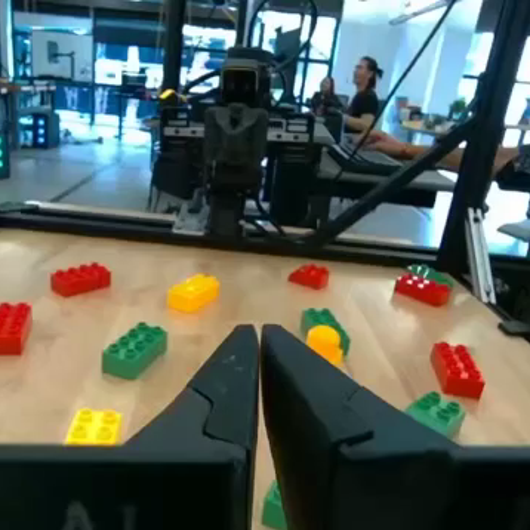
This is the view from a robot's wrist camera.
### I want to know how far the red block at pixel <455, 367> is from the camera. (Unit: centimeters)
44.5 centimeters

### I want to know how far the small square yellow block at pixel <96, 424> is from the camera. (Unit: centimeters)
32.6 centimeters

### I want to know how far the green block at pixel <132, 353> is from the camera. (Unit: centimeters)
42.0 centimeters

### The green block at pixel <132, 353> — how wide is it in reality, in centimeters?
3.5 centimeters

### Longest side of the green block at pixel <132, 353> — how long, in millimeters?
65 millimeters

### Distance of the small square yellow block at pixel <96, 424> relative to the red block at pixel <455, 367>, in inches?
12.9 inches

